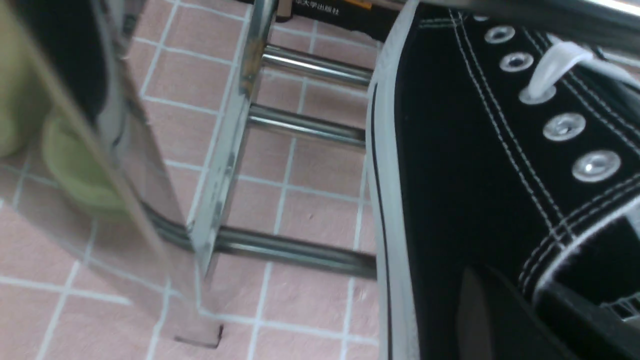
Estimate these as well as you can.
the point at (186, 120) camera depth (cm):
27.8
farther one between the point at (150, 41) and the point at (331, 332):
point at (150, 41)
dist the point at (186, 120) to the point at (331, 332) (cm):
15.2
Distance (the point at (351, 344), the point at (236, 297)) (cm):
6.6
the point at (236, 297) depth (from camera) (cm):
24.1
